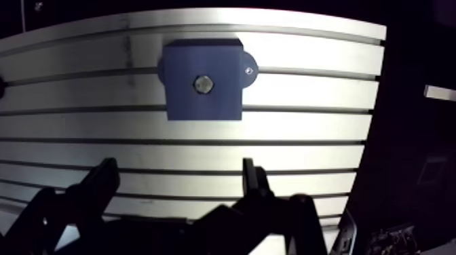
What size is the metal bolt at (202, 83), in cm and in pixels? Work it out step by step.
Actual size ≈ 1.8 cm
Edges: (196, 77), (210, 91)
Size in the image = √((210 - 196)² + (91 - 77)²) = 20 px
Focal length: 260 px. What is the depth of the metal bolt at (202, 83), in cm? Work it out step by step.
Depth = focal length · actual size / size in the image = 260 · 1.8 / 20 = 23.4 cm
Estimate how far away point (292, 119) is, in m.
0.334
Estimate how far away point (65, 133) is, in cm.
34.2
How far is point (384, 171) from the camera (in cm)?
156.5
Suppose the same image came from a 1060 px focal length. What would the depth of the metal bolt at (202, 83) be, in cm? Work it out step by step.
Depth = focal length · actual size / size in the image = 1060 · 1.8 / 20 = 95.4 cm
